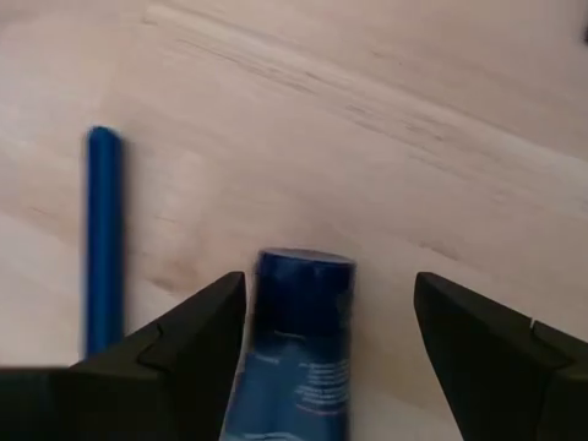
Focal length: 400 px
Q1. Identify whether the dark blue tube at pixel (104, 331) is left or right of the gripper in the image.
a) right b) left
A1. b

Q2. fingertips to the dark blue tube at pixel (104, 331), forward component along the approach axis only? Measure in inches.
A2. 0.4 in.

